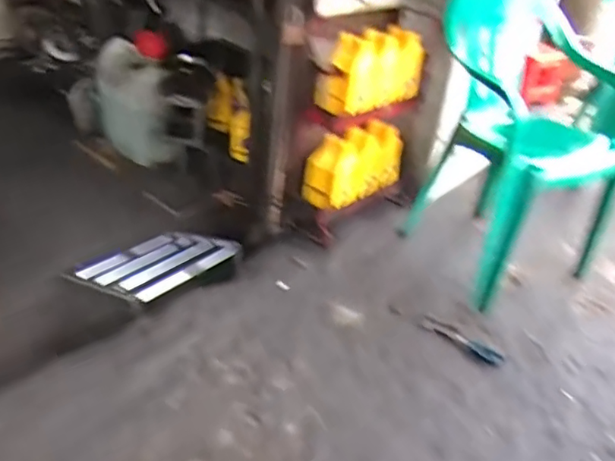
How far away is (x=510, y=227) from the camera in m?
1.437

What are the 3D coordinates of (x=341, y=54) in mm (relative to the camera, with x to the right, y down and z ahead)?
(89, -461, 1525)

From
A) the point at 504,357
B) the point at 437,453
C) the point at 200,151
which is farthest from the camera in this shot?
the point at 200,151

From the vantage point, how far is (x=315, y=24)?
1544 mm

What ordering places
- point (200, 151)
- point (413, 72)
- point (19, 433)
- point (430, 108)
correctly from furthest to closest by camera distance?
point (200, 151) > point (430, 108) > point (413, 72) > point (19, 433)

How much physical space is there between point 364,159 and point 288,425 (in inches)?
33.51

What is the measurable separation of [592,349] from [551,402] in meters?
0.297

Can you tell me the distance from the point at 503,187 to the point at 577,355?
540 mm

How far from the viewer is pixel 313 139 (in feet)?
5.558

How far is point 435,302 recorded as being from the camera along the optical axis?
181.8 centimetres

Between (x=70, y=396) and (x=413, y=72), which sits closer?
(x=70, y=396)

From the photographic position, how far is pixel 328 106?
5.362ft

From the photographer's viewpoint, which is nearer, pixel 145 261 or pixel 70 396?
pixel 70 396

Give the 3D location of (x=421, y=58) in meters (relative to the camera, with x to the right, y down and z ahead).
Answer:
(0.330, -0.497, 1.683)

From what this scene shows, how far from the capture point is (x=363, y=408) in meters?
1.265

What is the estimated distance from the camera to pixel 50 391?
3.781 feet

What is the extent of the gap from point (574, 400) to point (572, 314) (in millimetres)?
358

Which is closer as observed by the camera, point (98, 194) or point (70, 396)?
point (70, 396)

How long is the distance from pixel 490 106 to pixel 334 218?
0.573 m

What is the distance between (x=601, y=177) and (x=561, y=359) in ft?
1.858

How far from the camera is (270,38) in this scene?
1839 millimetres

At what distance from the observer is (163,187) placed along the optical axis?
2.269 meters

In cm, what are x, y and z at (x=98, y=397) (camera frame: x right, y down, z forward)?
(-42.6, 34.1, 118.4)
